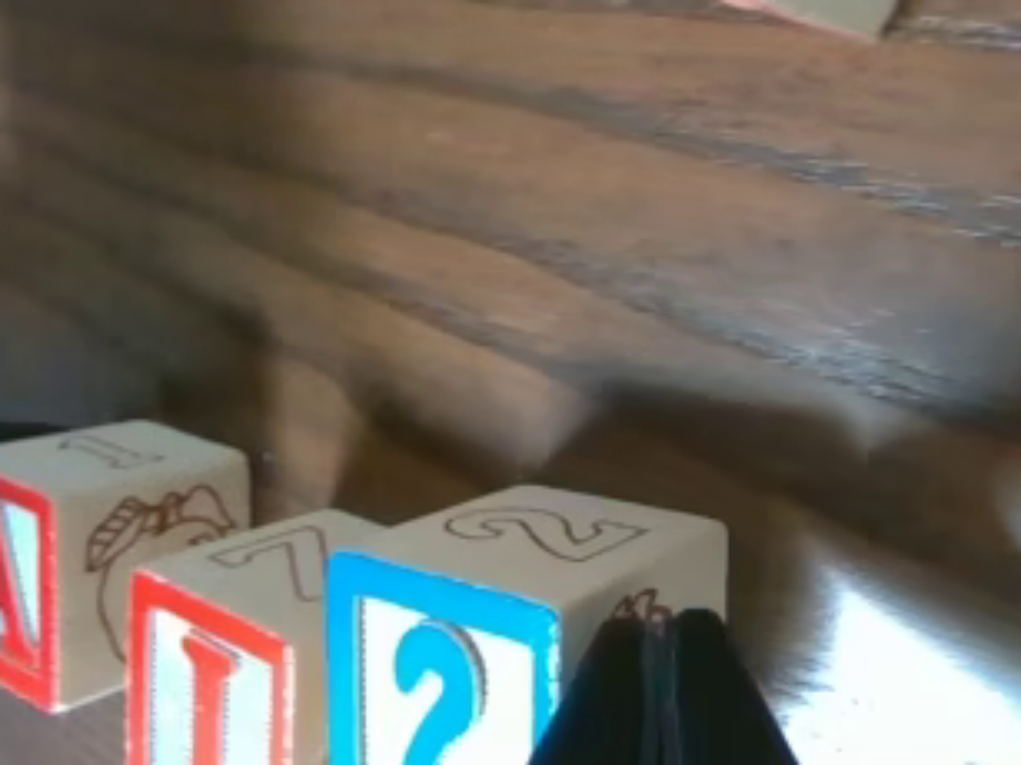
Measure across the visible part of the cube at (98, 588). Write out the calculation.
Physical size ≈ 3.9 cm
Edge pixels: (98, 427), (98, 696)
Apparent size = 696 − 427 = 269 px
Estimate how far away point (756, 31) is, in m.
0.11
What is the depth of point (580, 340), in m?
0.12
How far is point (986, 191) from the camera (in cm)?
9.9
